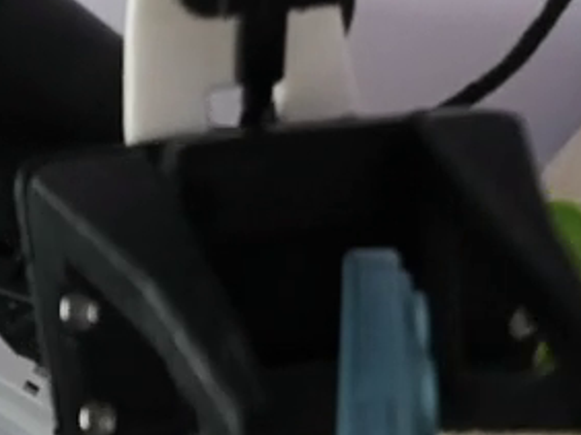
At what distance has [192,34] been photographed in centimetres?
19.9

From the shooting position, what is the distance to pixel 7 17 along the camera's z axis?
261 mm

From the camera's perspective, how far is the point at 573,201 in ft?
2.09

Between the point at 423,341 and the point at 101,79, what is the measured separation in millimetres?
169

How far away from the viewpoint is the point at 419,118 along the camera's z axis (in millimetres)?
206

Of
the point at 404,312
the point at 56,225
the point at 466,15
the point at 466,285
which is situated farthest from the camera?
the point at 466,15

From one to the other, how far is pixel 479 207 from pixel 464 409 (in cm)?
4.1

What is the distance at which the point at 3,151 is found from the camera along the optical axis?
265 millimetres

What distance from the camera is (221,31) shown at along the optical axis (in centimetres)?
20.1

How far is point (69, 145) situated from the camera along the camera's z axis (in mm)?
267

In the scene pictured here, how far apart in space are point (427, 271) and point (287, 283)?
0.093 ft

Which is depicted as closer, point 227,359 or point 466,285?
point 227,359

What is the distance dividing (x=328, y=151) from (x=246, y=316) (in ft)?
0.12

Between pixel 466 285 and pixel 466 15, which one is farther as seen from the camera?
pixel 466 15

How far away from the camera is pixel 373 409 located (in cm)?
10.5

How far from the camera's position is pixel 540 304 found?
0.16 meters

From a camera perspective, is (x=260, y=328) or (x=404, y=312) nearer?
(x=404, y=312)

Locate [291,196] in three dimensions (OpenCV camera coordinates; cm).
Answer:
(0.0, -0.4, 20.3)

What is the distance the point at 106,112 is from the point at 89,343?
0.10m

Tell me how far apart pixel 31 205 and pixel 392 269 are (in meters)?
0.07

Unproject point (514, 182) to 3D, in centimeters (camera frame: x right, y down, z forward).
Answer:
(4.0, -0.6, 18.4)

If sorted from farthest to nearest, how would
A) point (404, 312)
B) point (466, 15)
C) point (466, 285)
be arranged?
point (466, 15)
point (466, 285)
point (404, 312)

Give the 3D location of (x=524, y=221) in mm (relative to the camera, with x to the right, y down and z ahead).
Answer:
(39, 1, 173)
